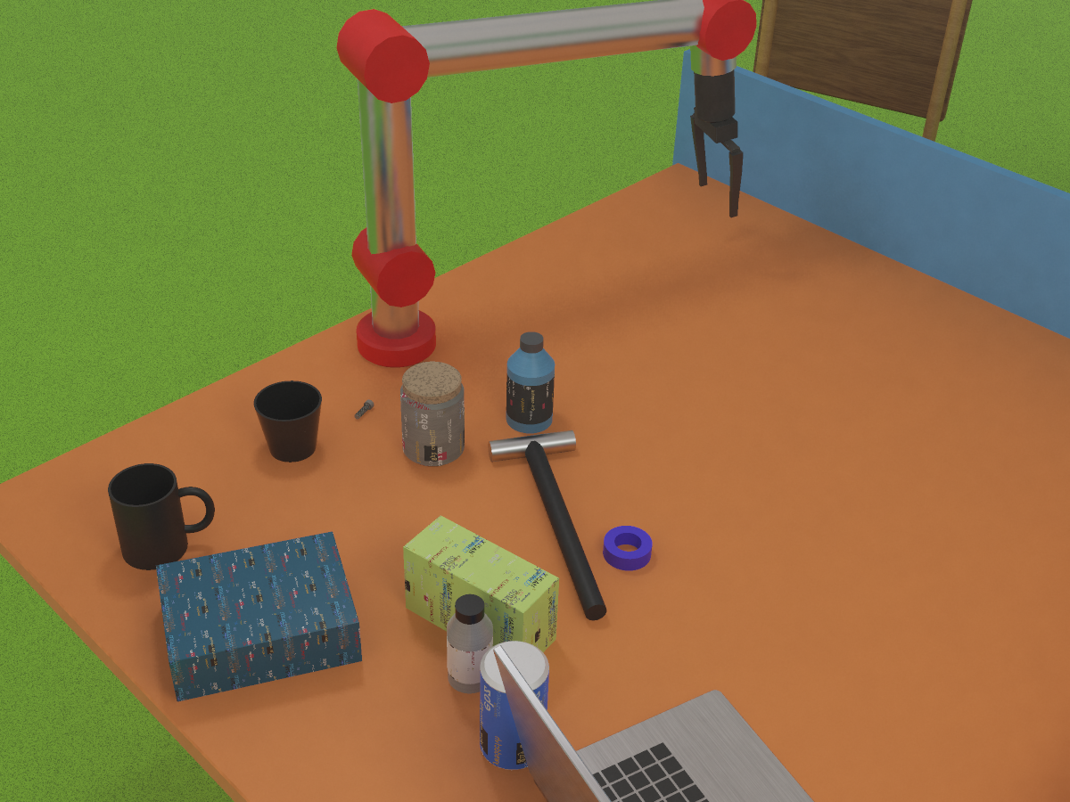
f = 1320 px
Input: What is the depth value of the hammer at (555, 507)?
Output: About 1.58 meters
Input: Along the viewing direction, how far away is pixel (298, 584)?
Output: About 1.41 meters
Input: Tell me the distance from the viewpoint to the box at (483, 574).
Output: About 1.39 meters
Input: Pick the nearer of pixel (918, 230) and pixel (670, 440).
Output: Pixel (670, 440)
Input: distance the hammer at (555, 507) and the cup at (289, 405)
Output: About 0.38 meters
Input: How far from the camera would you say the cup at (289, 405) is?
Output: About 1.69 meters
